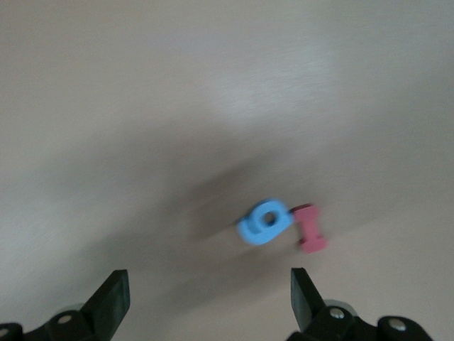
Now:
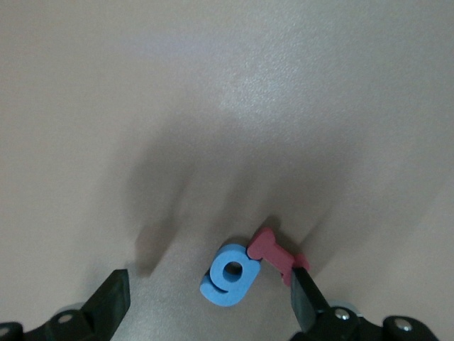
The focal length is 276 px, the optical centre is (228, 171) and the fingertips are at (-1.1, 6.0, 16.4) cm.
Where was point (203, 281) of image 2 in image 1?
[241, 221]
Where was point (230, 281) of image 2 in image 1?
[264, 226]
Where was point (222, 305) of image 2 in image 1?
[252, 243]
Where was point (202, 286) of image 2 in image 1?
[239, 224]
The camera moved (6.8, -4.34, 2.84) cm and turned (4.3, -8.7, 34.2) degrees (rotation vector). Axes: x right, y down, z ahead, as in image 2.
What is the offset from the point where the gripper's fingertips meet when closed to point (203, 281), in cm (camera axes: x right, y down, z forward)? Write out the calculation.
Same point in image 1: (241, 221)
Lens distortion: small
Corrected for the turn = (241, 221) rotated by (-4.3, 8.7, -34.2) degrees = (315, 214)
Disparity in x = 315 - 203 = 112 px
Pixels from centre = 315 - 228 = 87 px
Depth = (focal length · move right - pixels from centre · move ahead) / disparity = (276 · 6.8 - 87 · 2.84) / 112 = (1876.8 - 247.08) / 112 = 1629.72 / 112 = 14.6 cm
Right of the camera = (x - centre x) · depth / focal length = (203 - 228) · 14.6 / 276 = -1.3 cm
Down from the camera = (y - centre y) · depth / focal length = (281 - 171) · 14.6 / 276 = 5.8 cm
From the fingertips = (right, down, depth) - fingertips = (-1.3, 5.8, 14.6) - (-1.1, 6.0, 16.4) = (-0.2, -0.2, -1.8) cm
Between the fingers? yes
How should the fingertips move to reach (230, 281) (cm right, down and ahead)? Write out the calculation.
Same point in image 1: (264, 226)
Lens distortion: small
Corrected for the turn = (264, 226) rotated by (-4.3, 8.7, -34.2) degrees = (339, 205)
Disparity in x = 339 - 230 = 109 px
Pixels from centre = 339 - 228 = 111 px
Depth = (focal length · move right - pixels from centre · move ahead) / disparity = (276 · 6.8 - 111 · 2.84) / 109 = (1876.8 - 315.24) / 109 = 1561.56 / 109 = 14.3 cm
Right of the camera = (x - centre x) · depth / focal length = (230 - 228) · 14.3 / 276 = 0.1 cm
Down from the camera = (y - centre y) · depth / focal length = (281 - 171) · 14.3 / 276 = 5.7 cm
From the fingertips = (right, down, depth) - fingertips = (0.1, 5.7, 14.3) - (-1.1, 6.0, 16.4) = (1.2, -0.3, -2.1) cm
Between the fingers? yes
